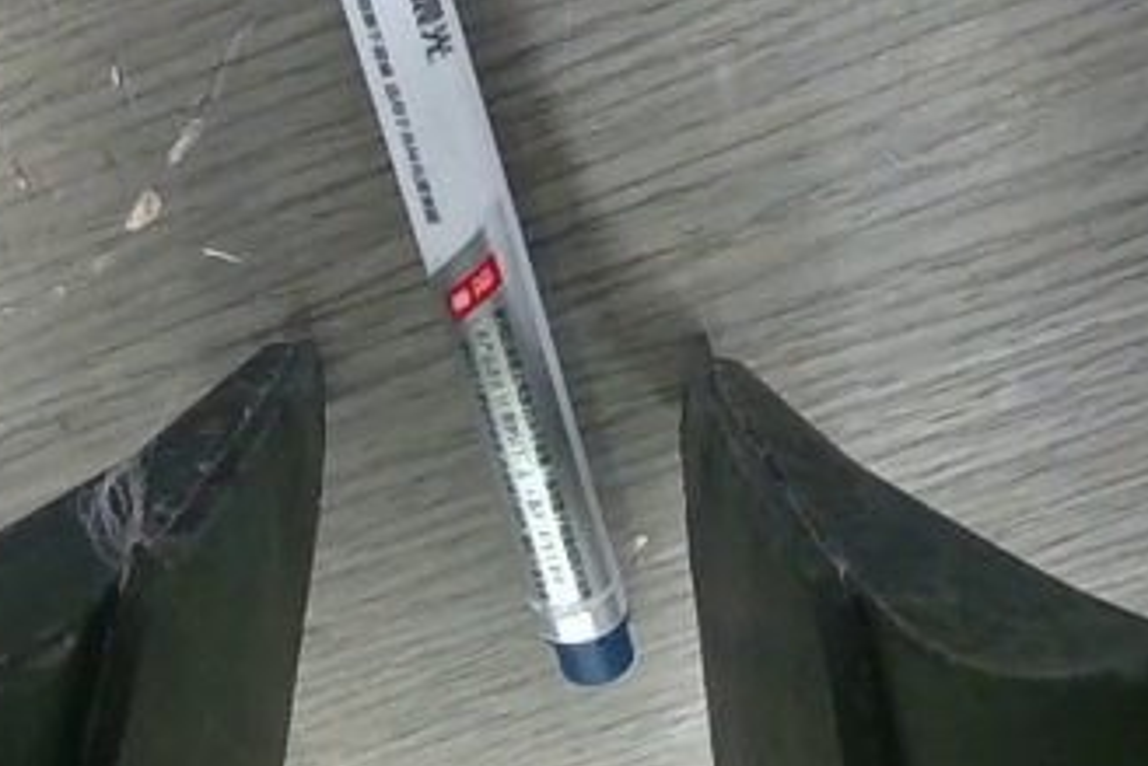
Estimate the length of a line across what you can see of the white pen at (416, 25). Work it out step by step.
Real size ≈ 1.1 cm
Edges: (354, 45), (458, 13)
Size in pixels = √((458 − 354)² + (45 − 13)²) = 109 px
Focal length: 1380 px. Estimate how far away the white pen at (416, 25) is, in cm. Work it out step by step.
Depth = focal length × real size ÷ size in pixels = 1380 × 1.1 ÷ 109 = 13.9 cm
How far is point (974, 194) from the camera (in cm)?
14.6
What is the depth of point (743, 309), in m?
0.150
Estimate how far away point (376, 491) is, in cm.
15.6
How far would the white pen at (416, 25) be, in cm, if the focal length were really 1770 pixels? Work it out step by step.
Depth = focal length × real size ÷ size in pixels = 1770 × 1.1 ÷ 109 = 17.9 cm
